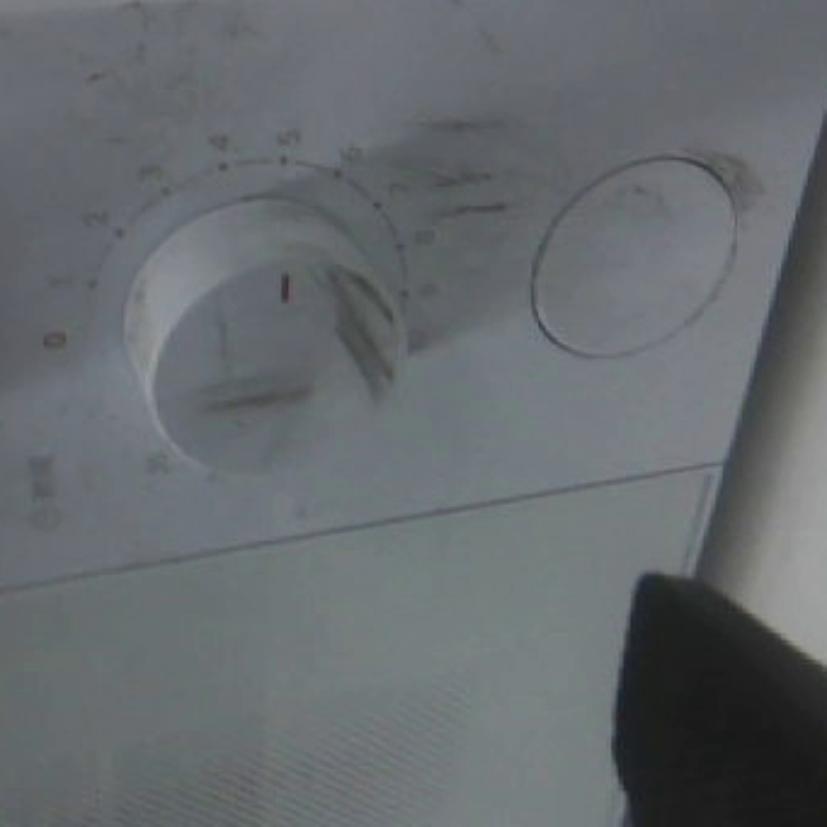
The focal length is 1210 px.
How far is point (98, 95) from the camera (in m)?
0.154
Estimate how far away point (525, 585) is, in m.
0.226
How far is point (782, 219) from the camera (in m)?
0.196
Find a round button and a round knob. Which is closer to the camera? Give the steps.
Round button: at (634, 260), depth ≈ 19.1 cm
Round knob: at (263, 326), depth ≈ 16.0 cm
Comparison: 16.0 < 19.1
Closer: round knob
